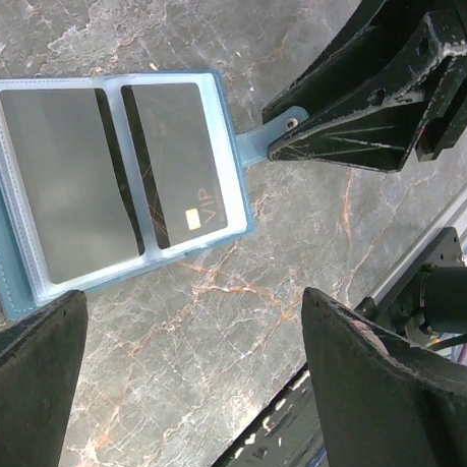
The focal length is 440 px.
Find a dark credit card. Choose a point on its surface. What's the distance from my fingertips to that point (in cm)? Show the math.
Where the fingertips would meet: at (192, 300), depth ≈ 14.9 cm
Dark credit card: at (163, 106), depth ≈ 23.7 cm
Forward = object depth - fingertip depth = 23.7 - 14.9 = 8.8 cm
Right of the fingertips ≈ -1.7 cm
Down from the fingertips ≈ -9.4 cm
Total distance = sqrt(forward^2 + right^2 + down^2) = sqrt(8.8^2 + (-1.7)^2 + (-9.4)^2) = 13.0 cm
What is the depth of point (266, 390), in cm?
29.5
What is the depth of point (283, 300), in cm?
30.9
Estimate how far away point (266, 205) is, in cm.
30.3
